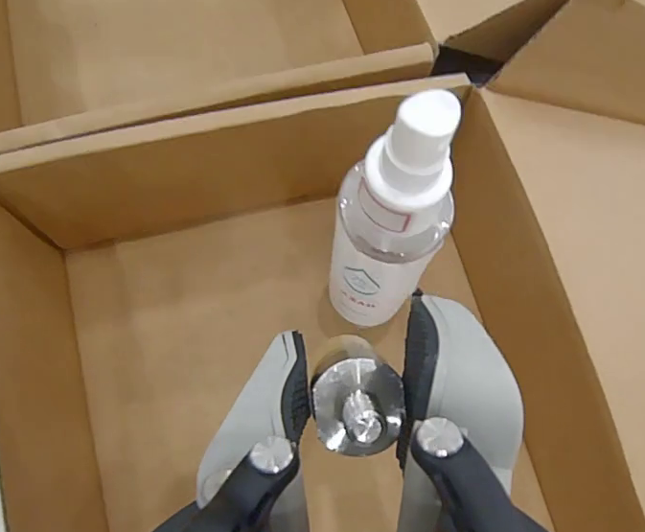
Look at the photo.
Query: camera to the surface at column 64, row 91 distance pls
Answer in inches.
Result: 11.4in
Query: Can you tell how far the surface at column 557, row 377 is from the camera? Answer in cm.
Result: 18.9cm
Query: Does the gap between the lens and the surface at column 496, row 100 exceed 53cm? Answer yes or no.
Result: no
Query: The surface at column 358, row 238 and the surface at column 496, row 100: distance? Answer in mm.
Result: 111mm
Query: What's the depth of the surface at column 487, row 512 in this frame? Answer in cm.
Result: 6.7cm
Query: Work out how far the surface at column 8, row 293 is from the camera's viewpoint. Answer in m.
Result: 0.189m
